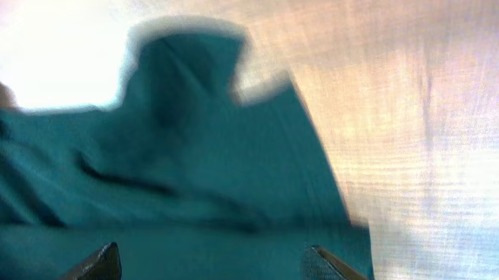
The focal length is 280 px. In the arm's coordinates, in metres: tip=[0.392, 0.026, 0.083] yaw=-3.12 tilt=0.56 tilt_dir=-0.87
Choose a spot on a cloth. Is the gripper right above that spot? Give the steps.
Cloth: pixel (184, 176)
Going straight down, the gripper lands at: (273, 207)
Error right in the picture ~ -0.067 m
Error up in the picture ~ 0.018 m
Picture right, in the arm's axes = (cos(yaw), sin(yaw)) = (cos(-3.12), sin(-3.12)) = (-1.000, -0.022)
Picture up, in the arm's axes = (-sin(yaw), cos(yaw)) = (0.022, -1.000)
Move = error right * picture right + error up * picture up = -0.067 * (-1.000, -0.022) + 0.018 * (0.022, -1.000) = (0.067, -0.017) m
New position = tip + move = (0.392, 0.026) + (0.067, -0.017) = (0.459, 0.009) m
Length of the move = sqrt(0.067**2 + (-0.017)**2) = 0.069 m
Lined up (within 0.02 m)? 0.069 >= 0.02, so no
